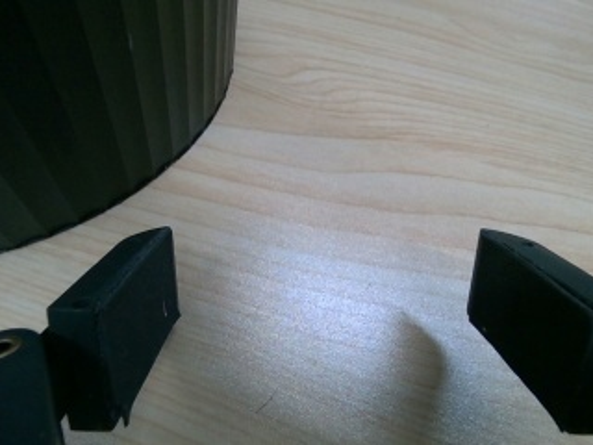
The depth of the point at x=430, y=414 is 9.9 cm.
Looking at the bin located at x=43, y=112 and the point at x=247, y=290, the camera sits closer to the bin located at x=43, y=112.
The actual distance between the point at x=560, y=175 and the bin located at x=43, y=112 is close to 16.6 cm.
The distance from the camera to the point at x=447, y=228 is 13.0 cm.
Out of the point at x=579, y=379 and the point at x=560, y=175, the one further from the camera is the point at x=560, y=175.
